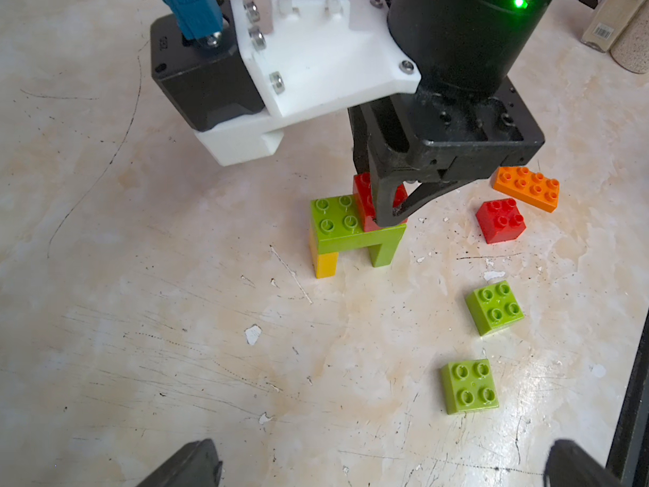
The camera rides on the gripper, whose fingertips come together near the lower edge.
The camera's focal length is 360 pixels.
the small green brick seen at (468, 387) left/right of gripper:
Right
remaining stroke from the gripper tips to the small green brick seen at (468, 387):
122 mm
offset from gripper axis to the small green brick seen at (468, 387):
Right 66 mm and down 98 mm
